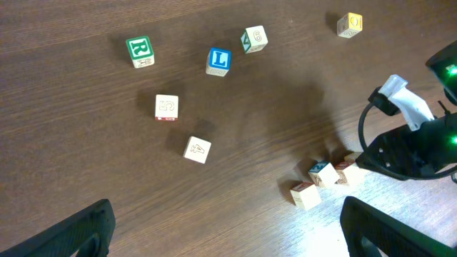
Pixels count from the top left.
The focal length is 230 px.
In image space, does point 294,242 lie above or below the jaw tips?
below
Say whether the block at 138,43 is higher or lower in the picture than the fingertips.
higher
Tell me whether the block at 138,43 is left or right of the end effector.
left
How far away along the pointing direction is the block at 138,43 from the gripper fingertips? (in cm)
about 26.4 centimeters
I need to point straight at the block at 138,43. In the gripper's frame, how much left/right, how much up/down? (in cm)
left 12.4 centimeters and up 3.8 centimeters
